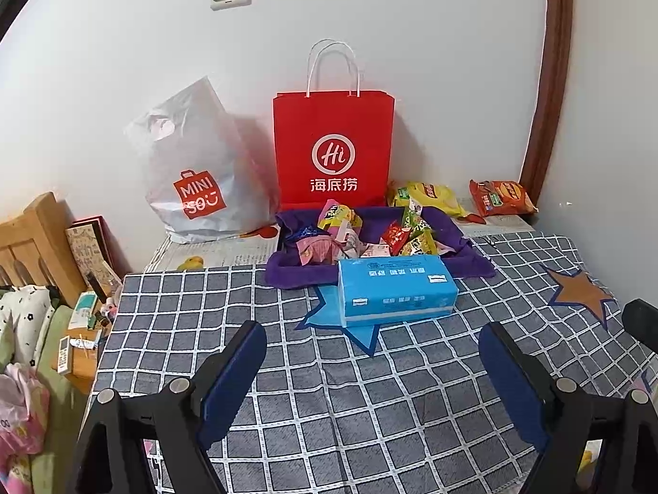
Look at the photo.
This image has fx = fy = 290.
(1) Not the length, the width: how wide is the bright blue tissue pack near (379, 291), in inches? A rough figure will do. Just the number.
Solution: 4
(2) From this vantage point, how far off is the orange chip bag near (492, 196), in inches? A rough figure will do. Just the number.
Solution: 28
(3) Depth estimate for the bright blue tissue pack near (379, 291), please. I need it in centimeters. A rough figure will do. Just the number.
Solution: 37
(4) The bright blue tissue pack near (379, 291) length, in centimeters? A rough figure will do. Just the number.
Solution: 16
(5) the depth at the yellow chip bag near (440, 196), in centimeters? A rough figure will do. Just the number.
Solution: 68
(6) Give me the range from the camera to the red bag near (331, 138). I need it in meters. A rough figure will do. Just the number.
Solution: 0.53
